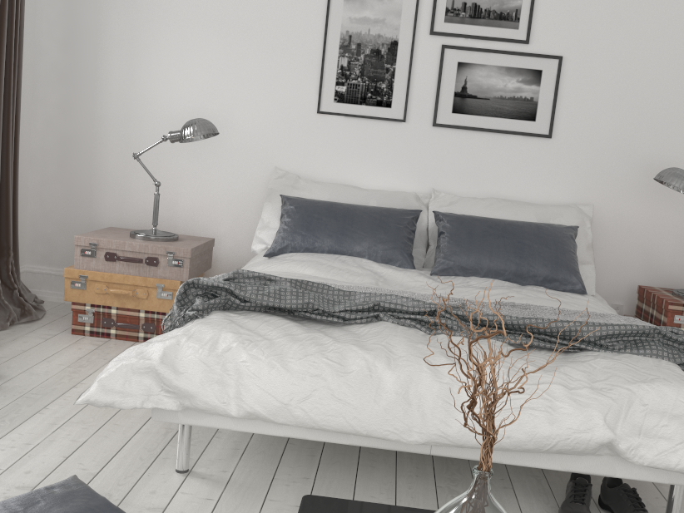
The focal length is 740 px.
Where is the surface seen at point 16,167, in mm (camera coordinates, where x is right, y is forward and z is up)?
(-1911, 4360, 523)

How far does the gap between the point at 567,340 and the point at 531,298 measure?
0.65 m

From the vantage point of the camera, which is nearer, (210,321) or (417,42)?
(210,321)

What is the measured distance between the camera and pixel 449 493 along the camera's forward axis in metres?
2.61

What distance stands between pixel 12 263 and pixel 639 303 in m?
3.67

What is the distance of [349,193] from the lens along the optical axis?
431cm

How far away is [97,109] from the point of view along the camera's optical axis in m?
4.64

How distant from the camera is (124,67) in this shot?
4591 millimetres

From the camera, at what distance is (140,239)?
4.11m

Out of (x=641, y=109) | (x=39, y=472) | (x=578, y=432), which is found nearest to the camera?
(x=578, y=432)

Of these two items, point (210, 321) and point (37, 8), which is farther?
point (37, 8)

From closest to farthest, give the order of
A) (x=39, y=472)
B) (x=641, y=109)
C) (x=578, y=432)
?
(x=578, y=432) → (x=39, y=472) → (x=641, y=109)

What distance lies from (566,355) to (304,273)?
1446mm

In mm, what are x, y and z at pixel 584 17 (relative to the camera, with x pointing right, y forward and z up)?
(1437, 4340, 1414)

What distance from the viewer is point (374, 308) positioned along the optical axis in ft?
9.23

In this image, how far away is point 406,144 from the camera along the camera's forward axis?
4.52 meters

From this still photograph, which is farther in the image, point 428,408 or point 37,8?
point 37,8

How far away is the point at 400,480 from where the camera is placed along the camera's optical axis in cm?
268

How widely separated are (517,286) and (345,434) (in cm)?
178

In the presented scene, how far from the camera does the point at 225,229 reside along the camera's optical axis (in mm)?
4677

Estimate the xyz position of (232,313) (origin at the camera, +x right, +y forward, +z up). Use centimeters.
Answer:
(-40, 270, -21)

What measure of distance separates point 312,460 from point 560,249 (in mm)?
1905

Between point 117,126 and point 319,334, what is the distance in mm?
2693
